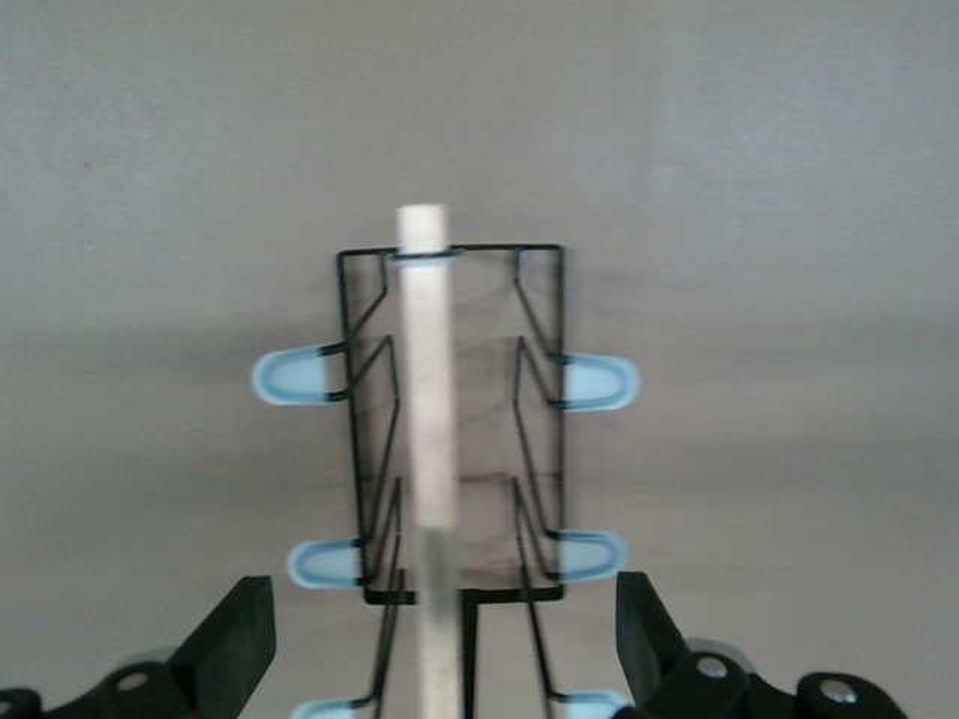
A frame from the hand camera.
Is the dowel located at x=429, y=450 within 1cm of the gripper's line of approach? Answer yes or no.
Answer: no
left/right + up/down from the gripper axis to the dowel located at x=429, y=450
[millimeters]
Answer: left by 12mm / up by 22mm
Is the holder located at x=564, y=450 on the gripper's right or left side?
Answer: right
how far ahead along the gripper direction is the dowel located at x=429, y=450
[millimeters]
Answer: around 75mm
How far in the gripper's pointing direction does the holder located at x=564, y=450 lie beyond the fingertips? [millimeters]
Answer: around 201mm
